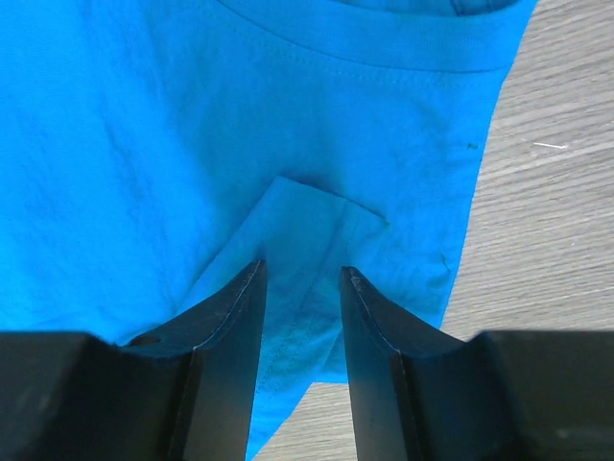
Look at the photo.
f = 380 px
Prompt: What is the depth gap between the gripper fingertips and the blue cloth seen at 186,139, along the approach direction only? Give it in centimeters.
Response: 3.7 cm along the approach axis.

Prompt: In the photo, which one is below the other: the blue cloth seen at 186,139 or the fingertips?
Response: In the photo, the fingertips are below the blue cloth seen at 186,139.

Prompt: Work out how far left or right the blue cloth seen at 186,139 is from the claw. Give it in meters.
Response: 0.044 m left, roughly.

